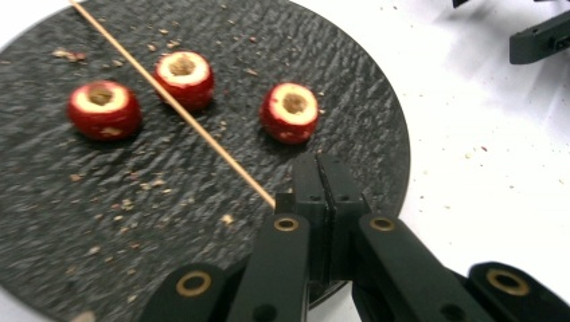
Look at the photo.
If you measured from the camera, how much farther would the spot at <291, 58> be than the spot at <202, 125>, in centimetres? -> The spot at <291, 58> is farther from the camera than the spot at <202, 125> by 3.2 centimeters.
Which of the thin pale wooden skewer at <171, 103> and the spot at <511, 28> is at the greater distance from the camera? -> For the thin pale wooden skewer at <171, 103> versus the spot at <511, 28>, the deeper object is the spot at <511, 28>.
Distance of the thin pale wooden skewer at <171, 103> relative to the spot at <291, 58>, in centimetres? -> In the real scene, the spot at <291, 58> and the thin pale wooden skewer at <171, 103> are separated by 8.1 centimeters, point to point.
